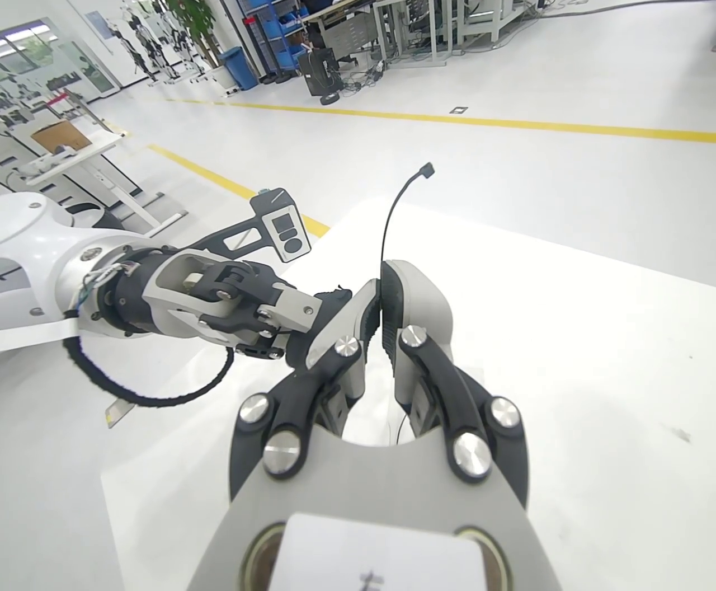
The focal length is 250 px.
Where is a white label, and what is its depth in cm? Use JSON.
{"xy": [324, 553], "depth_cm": 4.4}
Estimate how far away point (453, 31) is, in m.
3.08
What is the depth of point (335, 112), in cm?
295.5
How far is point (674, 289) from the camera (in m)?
0.29
